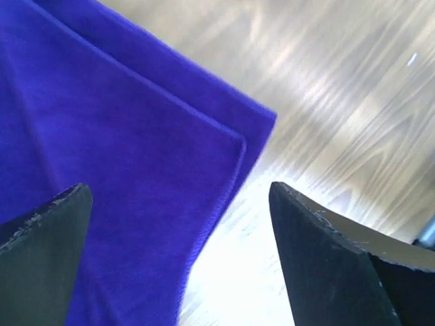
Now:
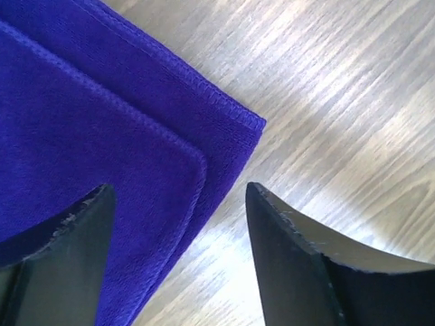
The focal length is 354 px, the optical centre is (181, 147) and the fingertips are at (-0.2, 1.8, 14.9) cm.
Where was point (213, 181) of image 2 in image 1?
[250, 153]
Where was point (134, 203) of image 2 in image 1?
[201, 170]
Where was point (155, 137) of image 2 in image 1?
[212, 127]
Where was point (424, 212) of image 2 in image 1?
[382, 172]
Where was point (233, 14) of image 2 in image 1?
[252, 56]
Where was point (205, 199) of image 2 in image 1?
[245, 163]
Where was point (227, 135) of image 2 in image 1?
[255, 124]
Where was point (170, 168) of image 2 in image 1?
[222, 146]
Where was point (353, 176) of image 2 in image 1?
[333, 150]
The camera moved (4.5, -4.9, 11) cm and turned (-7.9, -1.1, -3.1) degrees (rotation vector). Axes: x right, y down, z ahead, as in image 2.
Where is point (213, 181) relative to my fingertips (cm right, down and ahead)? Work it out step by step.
In image 1: (250, 153)
Lens distortion: small
Without the rotation = (250, 153) rotated by (7.9, 1.1, 3.1) degrees = (258, 108)
Shift in y = 108 - 181 = -73 px
Pixels from centre = 108 - 147 = -39 px
Depth = (focal length × move down - pixels from centre × move ahead) / shift = (354 × (-4.9) - (-39) × 11) / (-73) = (-1734.6 - (-429)) / (-73) = -1305.6 / (-73) = 17.9 cm
Right of the camera = (x - centre x) × depth / focal length = (213 - 181) × 17.9 / 354 = 1.6 cm
Down from the camera = (y - centre y) × depth / focal length = (181 - 147) × 17.9 / 354 = 1.7 cm
Offset = (right, down, depth) - fingertips = (1.6, 1.7, 17.9) - (-0.2, 1.8, 14.9) = (1.8, -0.1, 3.0) cm
Between the fingers? no
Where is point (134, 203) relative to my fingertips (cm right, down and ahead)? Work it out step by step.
In image 1: (201, 170)
Lens distortion: small
Without the rotation = (201, 170) rotated by (7.9, 1.1, 3.1) degrees = (208, 122)
Shift in y = 122 - 203 = -81 px
Pixels from centre = 122 - 147 = -25 px
Depth = (focal length × move down - pixels from centre × move ahead) / shift = (354 × (-4.9) - (-25) × 11) / (-81) = (-1734.6 - (-275)) / (-81) = -1459.6 / (-81) = 18.0 cm
Right of the camera = (x - centre x) × depth / focal length = (134 - 181) × 18.0 / 354 = -2.4 cm
Down from the camera = (y - centre y) × depth / focal length = (203 - 147) × 18.0 / 354 = 2.8 cm
Offset = (right, down, depth) - fingertips = (-2.4, 2.8, 18.0) - (-0.2, 1.8, 14.9) = (-2.2, 1.0, 3.1) cm
Between the fingers? no
